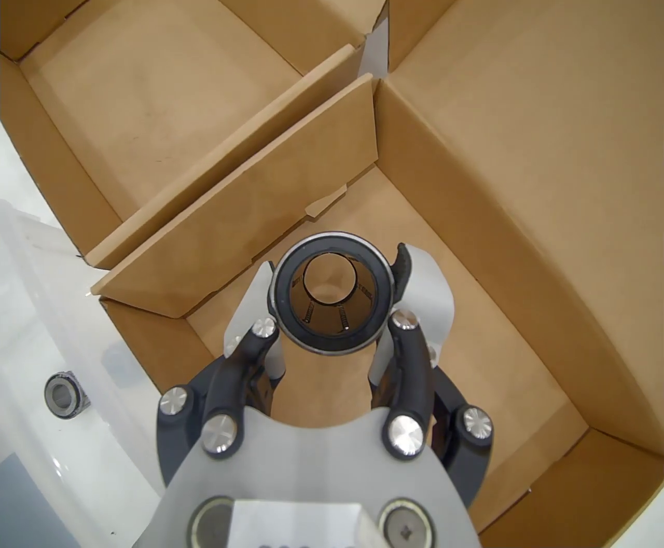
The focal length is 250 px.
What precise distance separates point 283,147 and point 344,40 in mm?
86

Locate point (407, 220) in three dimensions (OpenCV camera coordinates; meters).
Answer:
(0.065, -0.033, 0.192)

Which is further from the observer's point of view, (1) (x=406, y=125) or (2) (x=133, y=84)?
(2) (x=133, y=84)

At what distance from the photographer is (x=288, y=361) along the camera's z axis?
190 millimetres

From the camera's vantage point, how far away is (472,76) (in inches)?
4.48

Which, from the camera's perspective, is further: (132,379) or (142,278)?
(132,379)

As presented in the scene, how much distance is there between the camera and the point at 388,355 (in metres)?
0.084

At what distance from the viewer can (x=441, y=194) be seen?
0.156 metres

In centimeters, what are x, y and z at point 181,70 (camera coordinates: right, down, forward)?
(-12.9, -17.3, 21.4)

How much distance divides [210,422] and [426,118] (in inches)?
6.29

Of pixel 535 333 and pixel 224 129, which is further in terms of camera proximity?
pixel 224 129

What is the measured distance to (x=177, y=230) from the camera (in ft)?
0.448

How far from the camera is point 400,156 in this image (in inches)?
6.46

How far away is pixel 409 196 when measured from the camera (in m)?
0.185

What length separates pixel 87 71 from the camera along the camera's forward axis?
217 millimetres

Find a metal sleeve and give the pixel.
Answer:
(333, 311)

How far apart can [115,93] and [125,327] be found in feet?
0.728

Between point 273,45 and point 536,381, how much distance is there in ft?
1.147
